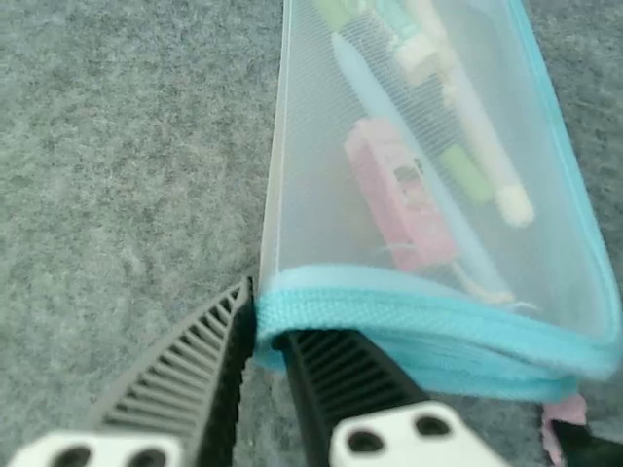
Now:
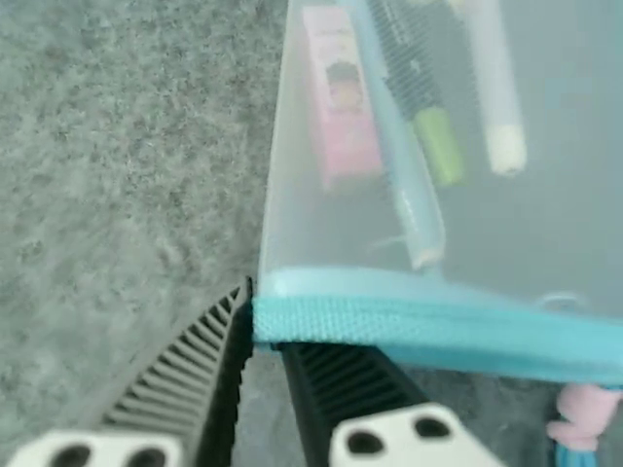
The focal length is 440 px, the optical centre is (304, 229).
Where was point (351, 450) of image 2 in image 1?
on the gripper
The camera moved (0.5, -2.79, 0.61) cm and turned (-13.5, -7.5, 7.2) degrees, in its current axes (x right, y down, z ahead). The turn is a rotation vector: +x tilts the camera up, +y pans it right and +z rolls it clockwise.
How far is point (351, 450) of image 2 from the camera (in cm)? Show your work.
Same point in image 1: it moves with the camera, so can't triangulate
Depth by eye: about 6.7 cm
